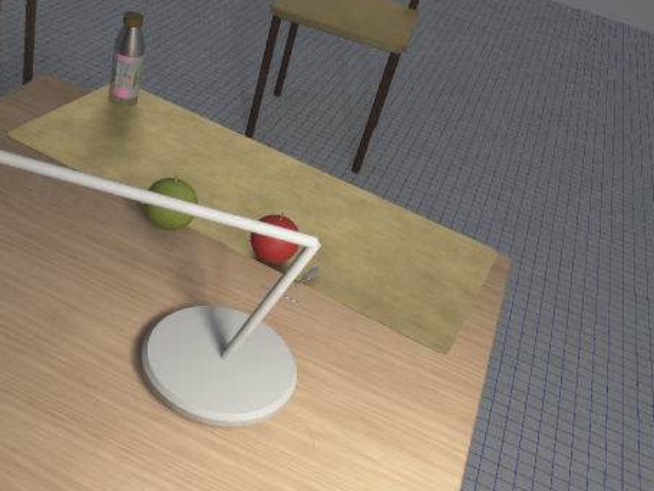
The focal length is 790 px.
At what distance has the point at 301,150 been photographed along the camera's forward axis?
2689 mm

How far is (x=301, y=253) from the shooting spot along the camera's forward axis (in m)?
0.755

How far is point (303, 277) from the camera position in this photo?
3.259 feet

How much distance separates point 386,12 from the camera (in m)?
2.622

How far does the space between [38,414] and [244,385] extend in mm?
206

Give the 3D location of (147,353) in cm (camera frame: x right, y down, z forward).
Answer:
(-18.6, 11.2, 80.1)

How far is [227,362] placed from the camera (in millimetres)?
823

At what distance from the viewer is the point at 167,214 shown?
0.970 meters

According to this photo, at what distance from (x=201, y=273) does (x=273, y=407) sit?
0.230m

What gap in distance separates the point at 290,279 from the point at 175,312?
6.59 inches

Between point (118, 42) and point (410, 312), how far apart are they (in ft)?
1.995

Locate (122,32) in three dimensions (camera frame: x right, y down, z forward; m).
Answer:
(-0.314, -0.327, 1.180)

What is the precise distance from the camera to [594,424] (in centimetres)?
196.7

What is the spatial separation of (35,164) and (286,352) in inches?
13.51

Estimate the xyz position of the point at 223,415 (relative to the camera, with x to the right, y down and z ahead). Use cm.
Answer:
(-10.2, 16.6, 76.6)

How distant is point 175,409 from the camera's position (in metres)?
0.768

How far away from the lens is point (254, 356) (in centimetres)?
84.1
